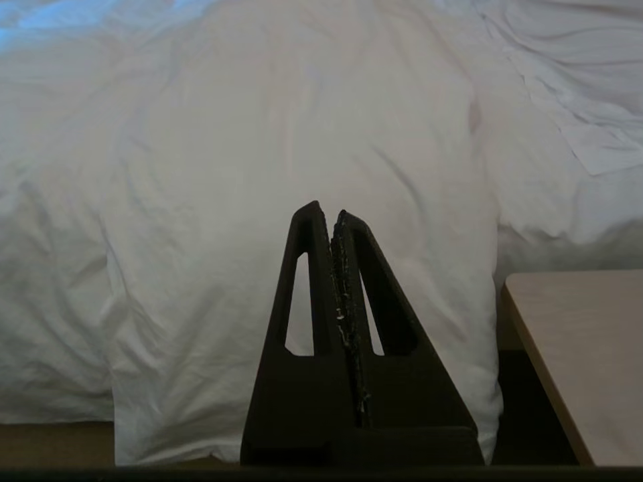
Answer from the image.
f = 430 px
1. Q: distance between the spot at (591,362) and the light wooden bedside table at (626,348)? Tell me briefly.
Close to 1.6 inches.
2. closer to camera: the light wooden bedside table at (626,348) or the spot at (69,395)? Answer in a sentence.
The light wooden bedside table at (626,348) is closest.
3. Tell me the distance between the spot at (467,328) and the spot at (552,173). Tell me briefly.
Best guess: 8.4 inches.
